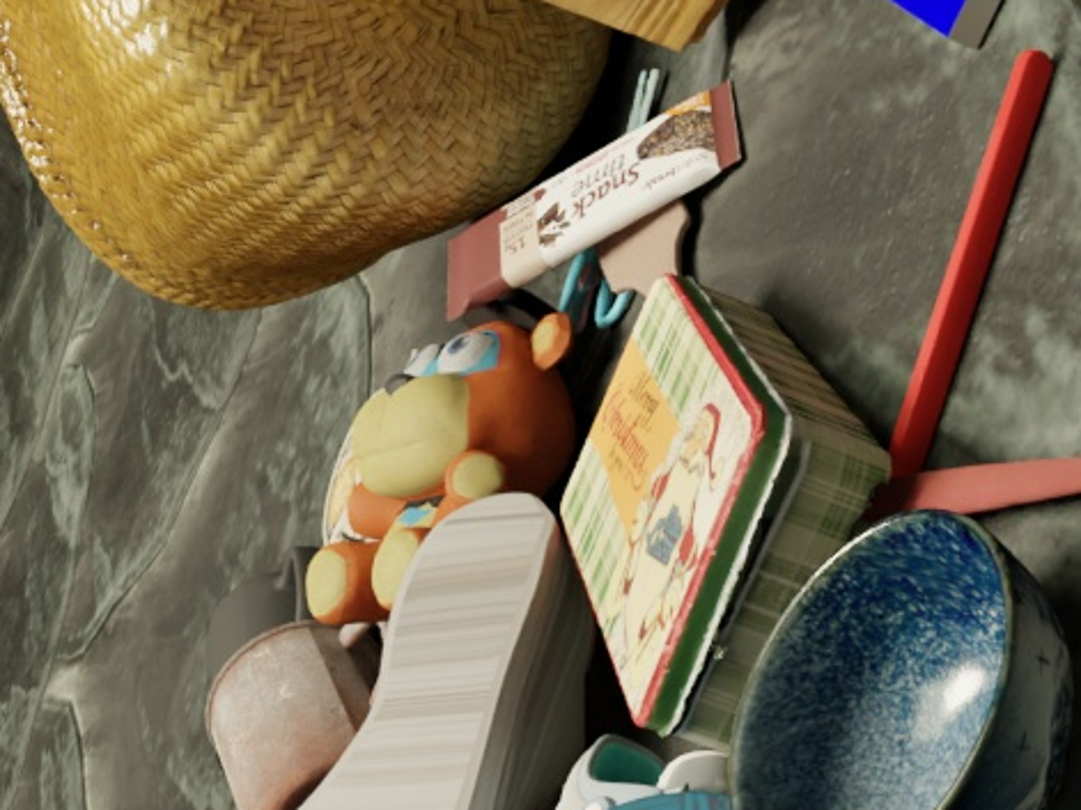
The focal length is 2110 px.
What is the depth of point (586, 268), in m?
0.97
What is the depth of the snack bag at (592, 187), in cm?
94.0
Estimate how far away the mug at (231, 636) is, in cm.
106.4
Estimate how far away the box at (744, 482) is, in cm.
74.6
